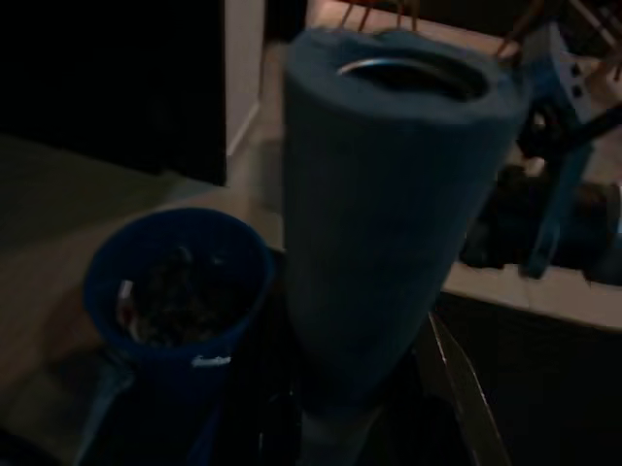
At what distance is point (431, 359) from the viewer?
0.067m

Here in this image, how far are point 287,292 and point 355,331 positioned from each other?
0.014 meters

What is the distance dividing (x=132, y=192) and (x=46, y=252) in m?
0.223

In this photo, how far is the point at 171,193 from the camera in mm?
965

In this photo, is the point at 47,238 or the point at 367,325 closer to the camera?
the point at 367,325

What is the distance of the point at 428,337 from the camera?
0.071m

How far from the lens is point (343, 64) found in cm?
6.1

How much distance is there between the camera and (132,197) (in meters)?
0.937

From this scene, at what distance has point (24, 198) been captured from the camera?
35.14 inches

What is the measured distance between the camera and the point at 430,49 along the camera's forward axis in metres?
0.065

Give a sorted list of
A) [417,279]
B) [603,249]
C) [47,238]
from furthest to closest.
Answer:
[47,238] → [603,249] → [417,279]

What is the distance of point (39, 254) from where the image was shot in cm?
85.2

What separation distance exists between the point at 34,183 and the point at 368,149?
1098 mm

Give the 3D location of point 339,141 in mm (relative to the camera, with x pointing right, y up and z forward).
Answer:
(3, 12, 50)

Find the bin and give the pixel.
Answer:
(180,292)

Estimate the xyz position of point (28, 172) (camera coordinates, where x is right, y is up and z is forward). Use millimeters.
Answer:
(-676, 144, 935)

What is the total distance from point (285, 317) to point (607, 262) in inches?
8.35

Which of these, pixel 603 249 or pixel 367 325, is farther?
pixel 603 249
